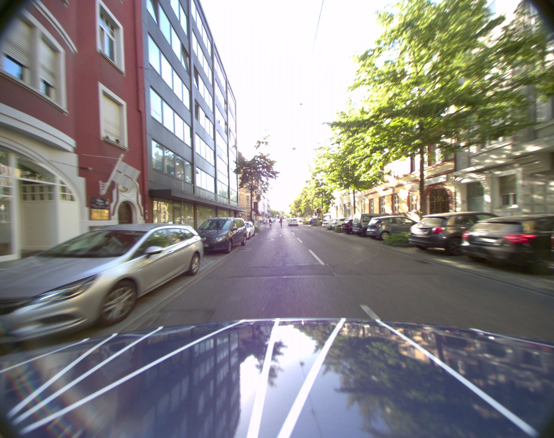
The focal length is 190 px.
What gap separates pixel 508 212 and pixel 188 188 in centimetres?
2061

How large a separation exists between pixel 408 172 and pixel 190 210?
2025 cm

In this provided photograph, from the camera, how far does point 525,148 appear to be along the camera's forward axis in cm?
908

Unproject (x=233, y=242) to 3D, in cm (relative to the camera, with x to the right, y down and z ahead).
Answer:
(-224, 107, 966)

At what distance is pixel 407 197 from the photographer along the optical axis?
62.3 feet

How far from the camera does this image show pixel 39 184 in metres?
7.00

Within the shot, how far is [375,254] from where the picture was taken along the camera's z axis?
29.4ft

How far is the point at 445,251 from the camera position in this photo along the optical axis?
704 centimetres

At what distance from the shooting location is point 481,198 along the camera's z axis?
12.3 m

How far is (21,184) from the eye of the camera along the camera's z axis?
5541mm

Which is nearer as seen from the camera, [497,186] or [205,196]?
[497,186]

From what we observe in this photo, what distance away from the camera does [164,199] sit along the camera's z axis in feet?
39.6

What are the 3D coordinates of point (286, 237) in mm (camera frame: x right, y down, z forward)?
(765, 1444, 17528)

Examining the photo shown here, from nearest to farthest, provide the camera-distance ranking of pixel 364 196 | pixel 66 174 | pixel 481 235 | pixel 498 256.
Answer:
pixel 498 256 → pixel 481 235 → pixel 66 174 → pixel 364 196

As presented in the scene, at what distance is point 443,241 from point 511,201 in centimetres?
788

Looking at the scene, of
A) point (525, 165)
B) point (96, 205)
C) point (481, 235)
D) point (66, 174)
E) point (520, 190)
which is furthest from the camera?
point (520, 190)

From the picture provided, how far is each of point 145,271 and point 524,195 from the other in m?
16.3

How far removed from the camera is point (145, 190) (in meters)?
10.6

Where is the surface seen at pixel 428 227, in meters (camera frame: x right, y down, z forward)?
(5.96, 0.27, 7.70)

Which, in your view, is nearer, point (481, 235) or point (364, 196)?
point (481, 235)

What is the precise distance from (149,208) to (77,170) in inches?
163

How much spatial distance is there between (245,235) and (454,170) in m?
15.3

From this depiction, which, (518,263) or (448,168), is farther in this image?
(448,168)
